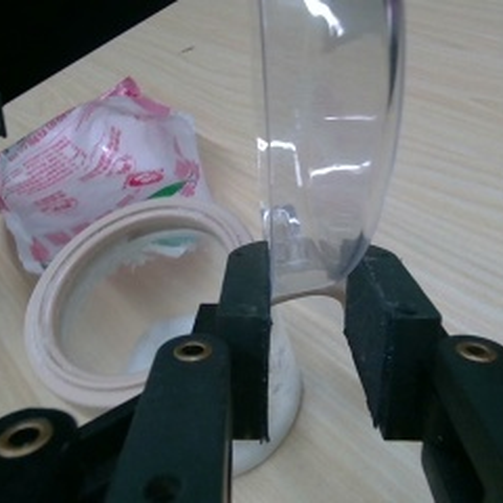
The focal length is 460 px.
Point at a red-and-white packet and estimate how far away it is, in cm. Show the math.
Position in the image: (112, 156)
Edge pixels: (2, 211), (194, 126)
Apparent size = sqrt((194 - 2)^2 + (211 - 126)^2) = 210 px
True size: about 12.8 cm
Distance from the camera = focal length * true size / apparent size = 460 * 12.8 / 210 = 28.0 cm
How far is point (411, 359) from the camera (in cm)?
7.7
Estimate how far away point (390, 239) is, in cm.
25.3
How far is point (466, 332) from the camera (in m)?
0.211
